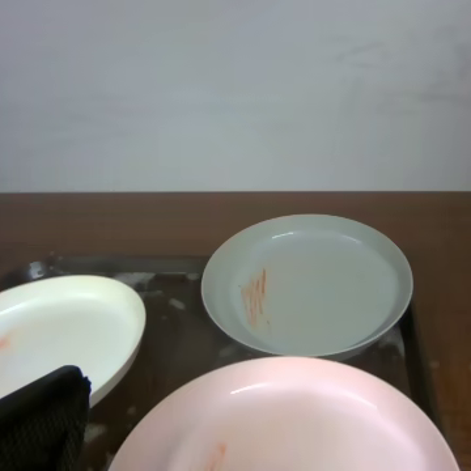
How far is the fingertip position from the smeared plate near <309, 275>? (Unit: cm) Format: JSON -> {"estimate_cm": 32}
